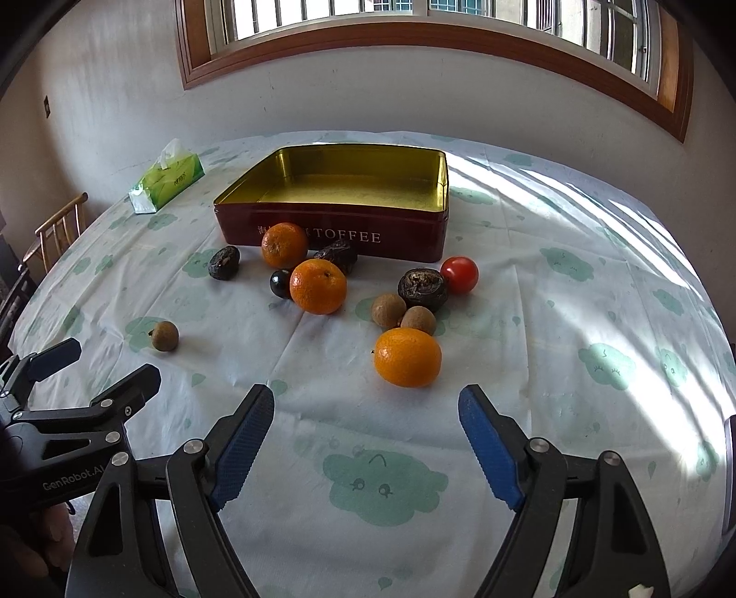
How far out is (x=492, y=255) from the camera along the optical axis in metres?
0.25

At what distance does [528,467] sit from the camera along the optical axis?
0.06 metres

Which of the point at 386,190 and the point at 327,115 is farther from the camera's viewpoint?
the point at 327,115

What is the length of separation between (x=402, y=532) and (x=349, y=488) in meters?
0.04

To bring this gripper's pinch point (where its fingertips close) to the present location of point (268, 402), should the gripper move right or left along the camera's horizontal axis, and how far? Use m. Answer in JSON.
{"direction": "left", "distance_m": 0.041}

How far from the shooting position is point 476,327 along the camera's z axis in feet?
0.65

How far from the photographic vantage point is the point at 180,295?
0.23 m

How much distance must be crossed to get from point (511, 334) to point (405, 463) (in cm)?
12.1

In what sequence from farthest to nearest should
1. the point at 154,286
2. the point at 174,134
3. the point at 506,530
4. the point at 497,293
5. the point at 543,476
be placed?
the point at 174,134 → the point at 154,286 → the point at 497,293 → the point at 506,530 → the point at 543,476

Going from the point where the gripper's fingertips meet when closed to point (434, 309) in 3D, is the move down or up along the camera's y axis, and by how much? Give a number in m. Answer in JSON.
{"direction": "up", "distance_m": 0.039}

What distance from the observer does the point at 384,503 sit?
0.419 feet

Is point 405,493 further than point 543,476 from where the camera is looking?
Yes

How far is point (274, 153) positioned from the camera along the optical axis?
337mm

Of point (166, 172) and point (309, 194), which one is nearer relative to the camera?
point (309, 194)

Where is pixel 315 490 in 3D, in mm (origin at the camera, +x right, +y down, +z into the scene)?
(-28, 99, 133)

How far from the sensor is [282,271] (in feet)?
0.69

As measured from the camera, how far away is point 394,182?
13.91 inches

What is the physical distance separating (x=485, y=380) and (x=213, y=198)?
16.95 inches

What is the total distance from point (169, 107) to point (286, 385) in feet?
3.84

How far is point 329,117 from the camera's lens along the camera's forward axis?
63.1cm

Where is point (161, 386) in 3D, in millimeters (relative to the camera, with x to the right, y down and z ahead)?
(-159, 58, 172)

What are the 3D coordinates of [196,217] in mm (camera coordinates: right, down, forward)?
(-240, -134, 332)

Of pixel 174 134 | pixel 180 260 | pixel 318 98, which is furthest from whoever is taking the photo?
pixel 174 134

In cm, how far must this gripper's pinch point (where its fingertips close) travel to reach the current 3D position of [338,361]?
6.0

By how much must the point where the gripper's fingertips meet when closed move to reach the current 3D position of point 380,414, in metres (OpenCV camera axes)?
(0.007, 0.024, 0.033)

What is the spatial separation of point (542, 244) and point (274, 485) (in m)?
0.33

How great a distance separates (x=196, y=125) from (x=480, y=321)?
1092 mm
